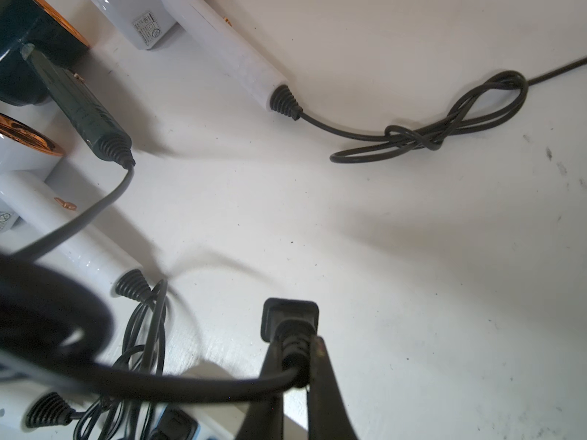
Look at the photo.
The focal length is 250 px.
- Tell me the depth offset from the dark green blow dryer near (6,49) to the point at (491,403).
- about -0.067 m
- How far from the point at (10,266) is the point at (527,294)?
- about 0.275 m
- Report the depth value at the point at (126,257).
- about 0.223 m
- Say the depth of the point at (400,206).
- about 0.210 m
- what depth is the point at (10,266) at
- about 0.056 m
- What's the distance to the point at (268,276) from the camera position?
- about 0.217 m
